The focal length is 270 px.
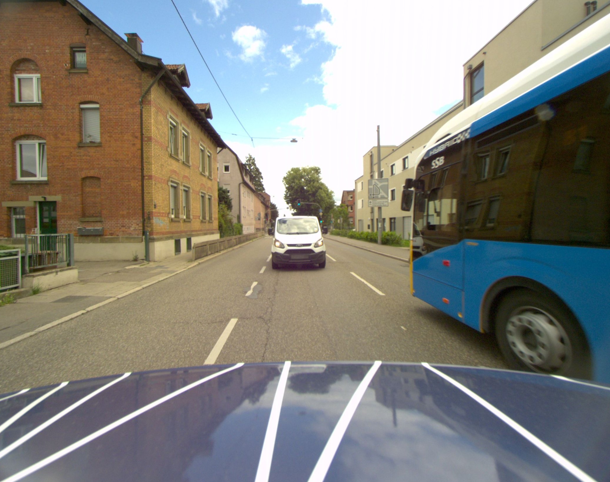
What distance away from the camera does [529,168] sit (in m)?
2.60

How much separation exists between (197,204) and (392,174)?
75.3 ft

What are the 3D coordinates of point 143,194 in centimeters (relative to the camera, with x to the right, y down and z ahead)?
(-711, -204, 1117)

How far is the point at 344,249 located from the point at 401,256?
5.74 meters

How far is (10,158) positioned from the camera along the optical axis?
1075 centimetres

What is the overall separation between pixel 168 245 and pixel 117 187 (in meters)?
3.37

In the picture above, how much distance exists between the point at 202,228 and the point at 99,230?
729 centimetres

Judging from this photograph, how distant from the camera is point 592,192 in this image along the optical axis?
244 cm

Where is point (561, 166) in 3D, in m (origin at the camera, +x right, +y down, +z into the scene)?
(2.17, -0.65, 2.40)

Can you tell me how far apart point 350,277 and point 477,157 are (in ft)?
19.7

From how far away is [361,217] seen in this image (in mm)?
44508

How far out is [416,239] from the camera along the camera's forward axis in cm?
1535

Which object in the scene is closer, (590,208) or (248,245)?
(590,208)

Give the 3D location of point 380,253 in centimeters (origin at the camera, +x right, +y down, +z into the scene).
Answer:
(420, 68, 1556)

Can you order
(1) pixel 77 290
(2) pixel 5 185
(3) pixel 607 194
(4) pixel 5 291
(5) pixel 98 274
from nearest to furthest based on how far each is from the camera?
(3) pixel 607 194 → (4) pixel 5 291 → (1) pixel 77 290 → (5) pixel 98 274 → (2) pixel 5 185

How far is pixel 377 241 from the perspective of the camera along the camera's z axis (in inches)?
888

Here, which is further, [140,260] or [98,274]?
[140,260]

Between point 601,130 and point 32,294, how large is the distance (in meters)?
9.67

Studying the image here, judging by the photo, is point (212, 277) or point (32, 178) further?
point (32, 178)

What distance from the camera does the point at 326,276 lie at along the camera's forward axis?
8.91m

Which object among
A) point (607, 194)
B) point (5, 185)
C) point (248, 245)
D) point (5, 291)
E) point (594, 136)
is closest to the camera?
point (594, 136)

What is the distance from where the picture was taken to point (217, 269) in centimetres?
1072

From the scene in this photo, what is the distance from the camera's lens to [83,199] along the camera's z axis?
36.6ft
